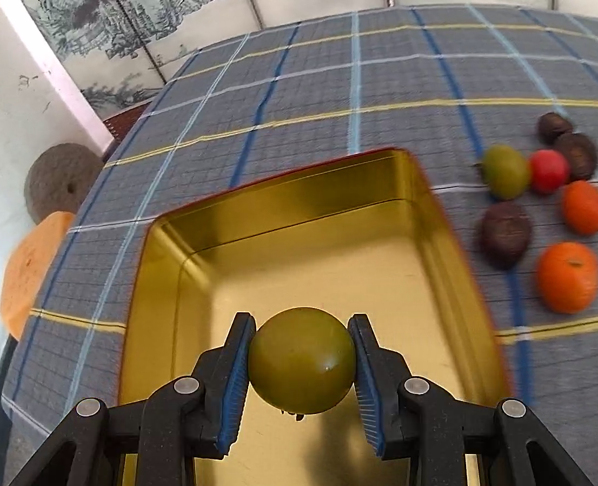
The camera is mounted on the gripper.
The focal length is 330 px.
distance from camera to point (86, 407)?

6.3 centimeters

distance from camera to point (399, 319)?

17.3 centimeters

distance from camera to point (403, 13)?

45.2 centimeters

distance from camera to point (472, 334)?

12.5 centimeters

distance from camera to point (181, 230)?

21.5 centimeters

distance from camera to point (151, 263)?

19.6 centimeters

